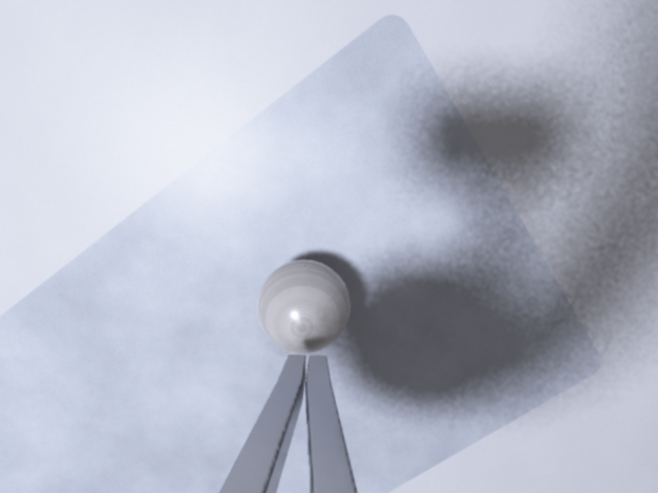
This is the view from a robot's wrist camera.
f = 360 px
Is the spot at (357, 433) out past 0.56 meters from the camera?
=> Nope.
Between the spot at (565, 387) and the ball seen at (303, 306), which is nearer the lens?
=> The ball seen at (303, 306).
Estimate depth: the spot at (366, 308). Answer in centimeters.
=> 20.8 centimeters.
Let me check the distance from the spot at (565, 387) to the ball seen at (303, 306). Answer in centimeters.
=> 18.3 centimeters.
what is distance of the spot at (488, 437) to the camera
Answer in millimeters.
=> 236 millimeters.
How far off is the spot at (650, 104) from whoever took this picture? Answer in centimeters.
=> 18.3 centimeters.
